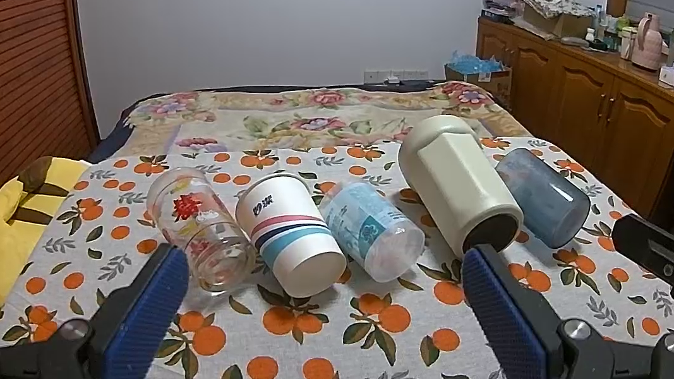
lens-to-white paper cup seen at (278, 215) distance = 29.0 cm.
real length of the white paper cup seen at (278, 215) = 10.3 cm.
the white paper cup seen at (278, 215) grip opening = 5.5 cm.
